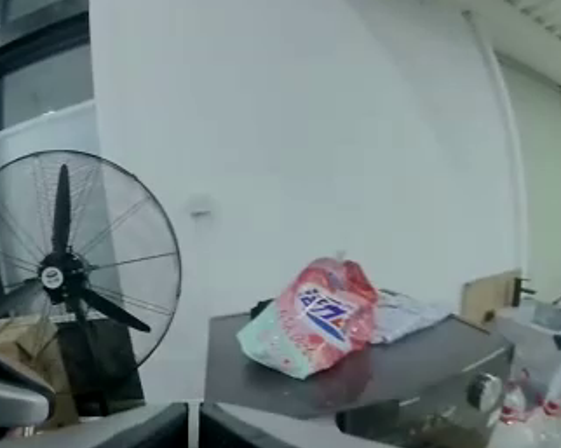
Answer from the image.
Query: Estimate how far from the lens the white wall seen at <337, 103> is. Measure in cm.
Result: 119.7 cm
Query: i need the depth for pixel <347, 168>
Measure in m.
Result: 1.192 m
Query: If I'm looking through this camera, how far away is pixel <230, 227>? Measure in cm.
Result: 104.8 cm
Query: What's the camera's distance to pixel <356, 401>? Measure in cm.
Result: 33.7 cm
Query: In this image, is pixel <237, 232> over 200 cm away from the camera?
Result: No
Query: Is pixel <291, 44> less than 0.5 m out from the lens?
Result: No
